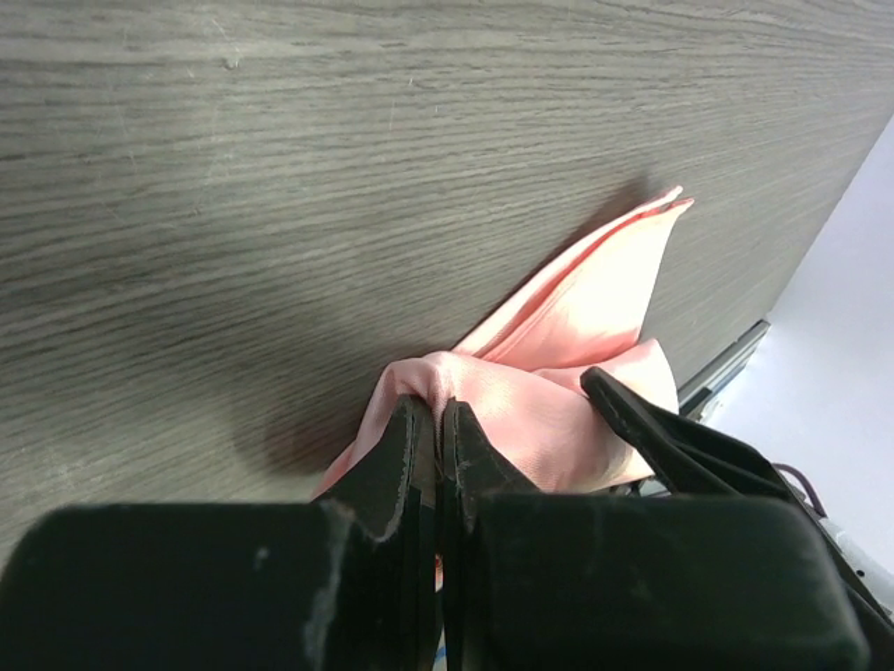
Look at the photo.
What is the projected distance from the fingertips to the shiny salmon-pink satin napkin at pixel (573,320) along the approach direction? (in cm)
About 5.7 centimetres

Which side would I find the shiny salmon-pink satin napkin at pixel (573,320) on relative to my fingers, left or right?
Right

